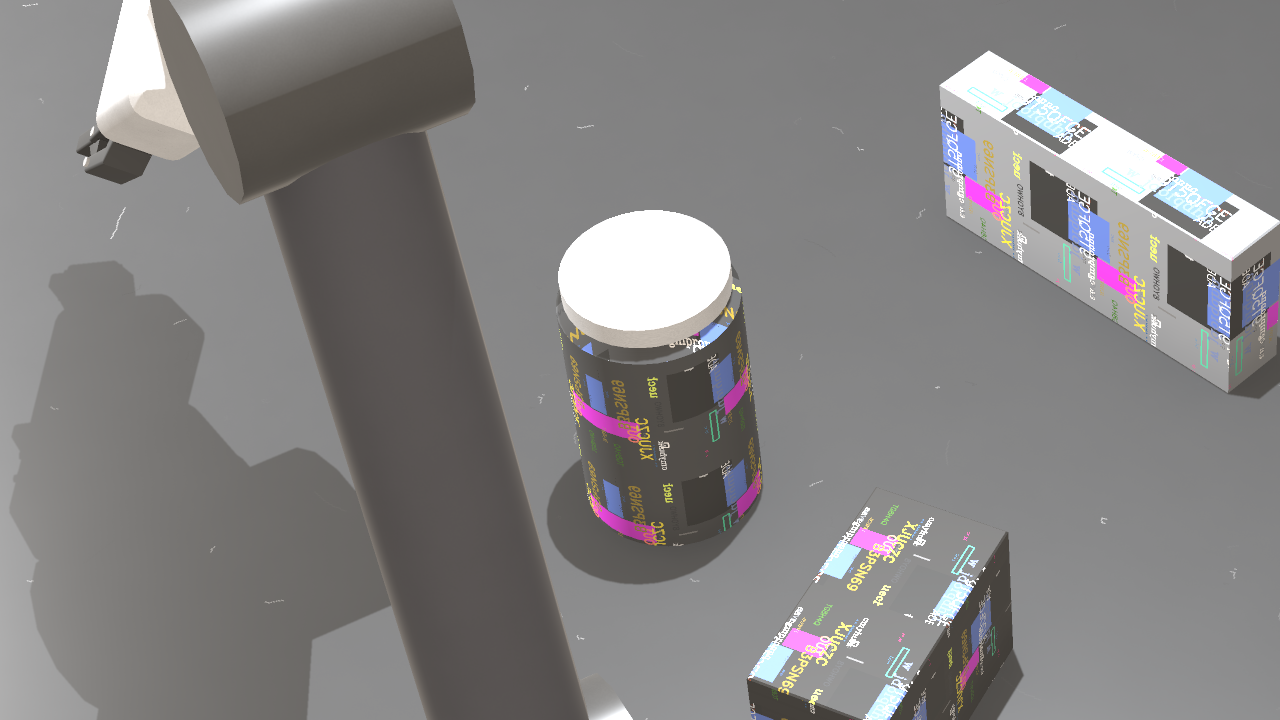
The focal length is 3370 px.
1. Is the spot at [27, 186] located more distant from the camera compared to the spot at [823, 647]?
yes
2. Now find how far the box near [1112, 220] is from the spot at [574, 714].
46 centimeters
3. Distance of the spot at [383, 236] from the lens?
117 centimeters
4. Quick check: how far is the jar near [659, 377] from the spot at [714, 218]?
26 centimeters
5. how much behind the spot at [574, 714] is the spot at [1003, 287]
40 centimeters
